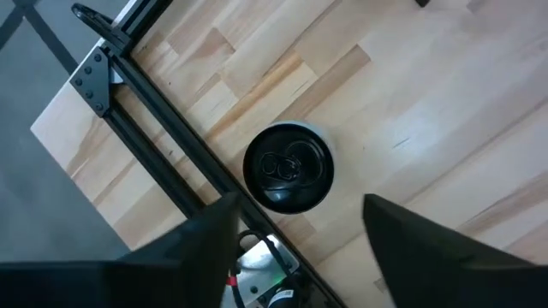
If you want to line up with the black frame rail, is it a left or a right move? Left
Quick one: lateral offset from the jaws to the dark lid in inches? Left: 0.1 inches
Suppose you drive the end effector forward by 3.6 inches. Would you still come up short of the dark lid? No
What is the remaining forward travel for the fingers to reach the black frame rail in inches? 8.7 inches
